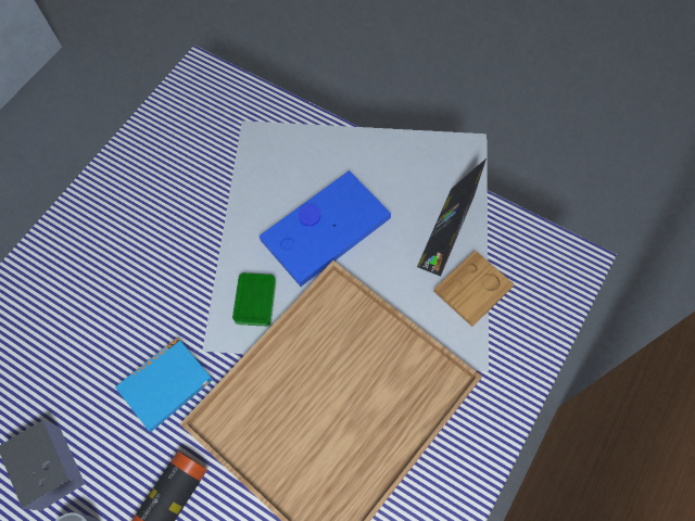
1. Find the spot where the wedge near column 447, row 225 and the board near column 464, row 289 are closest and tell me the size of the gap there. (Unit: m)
0.008 metres.
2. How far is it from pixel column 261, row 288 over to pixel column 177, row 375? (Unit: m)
0.159 metres.
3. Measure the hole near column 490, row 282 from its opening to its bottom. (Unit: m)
0.008 metres.
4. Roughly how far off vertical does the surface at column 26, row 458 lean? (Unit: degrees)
90 deg.
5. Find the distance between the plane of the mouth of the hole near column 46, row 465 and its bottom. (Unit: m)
0.009 metres.
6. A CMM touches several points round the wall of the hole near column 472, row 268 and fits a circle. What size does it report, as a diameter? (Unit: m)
0.014 metres.
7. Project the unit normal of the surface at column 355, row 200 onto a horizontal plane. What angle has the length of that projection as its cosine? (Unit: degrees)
90 deg.
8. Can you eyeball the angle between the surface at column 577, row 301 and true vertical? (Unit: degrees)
90 deg.
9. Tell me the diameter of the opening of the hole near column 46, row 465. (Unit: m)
0.010 metres.
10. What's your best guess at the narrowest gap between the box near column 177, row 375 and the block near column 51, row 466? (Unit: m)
0.083 metres.
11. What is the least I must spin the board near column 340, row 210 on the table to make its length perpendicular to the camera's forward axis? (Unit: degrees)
40 deg.
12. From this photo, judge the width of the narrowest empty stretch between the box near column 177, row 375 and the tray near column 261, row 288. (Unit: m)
0.069 metres.
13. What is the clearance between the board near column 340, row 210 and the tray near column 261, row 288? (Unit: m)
0.020 metres.
